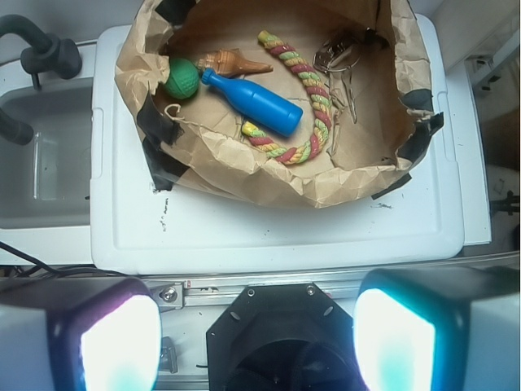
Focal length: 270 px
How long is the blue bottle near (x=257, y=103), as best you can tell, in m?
0.111
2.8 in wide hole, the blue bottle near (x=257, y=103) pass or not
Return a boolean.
true
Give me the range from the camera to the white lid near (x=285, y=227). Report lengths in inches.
11.7
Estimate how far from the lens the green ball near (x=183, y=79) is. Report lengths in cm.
26.9
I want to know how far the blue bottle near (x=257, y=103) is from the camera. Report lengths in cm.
27.1
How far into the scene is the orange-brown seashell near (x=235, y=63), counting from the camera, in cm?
28.4
